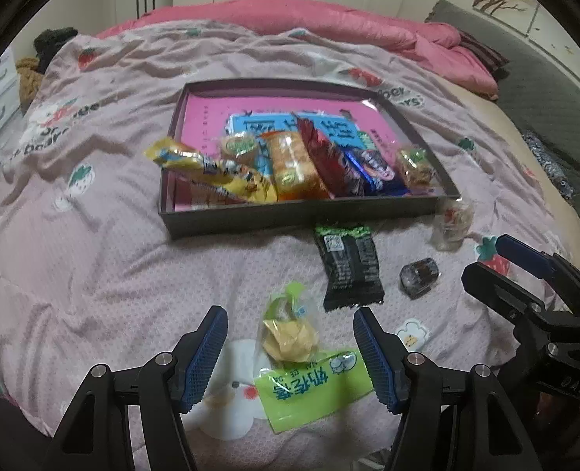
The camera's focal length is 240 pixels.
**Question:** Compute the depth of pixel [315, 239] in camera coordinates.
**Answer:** Estimated at 19.6 centimeters.

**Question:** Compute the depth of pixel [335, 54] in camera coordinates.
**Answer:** Estimated at 41.6 centimeters.

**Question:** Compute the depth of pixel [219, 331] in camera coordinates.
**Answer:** Estimated at 10.3 centimeters.

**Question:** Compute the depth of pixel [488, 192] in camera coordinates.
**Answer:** Estimated at 28.5 centimeters.

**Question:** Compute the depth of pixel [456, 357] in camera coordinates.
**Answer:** Estimated at 15.5 centimeters.

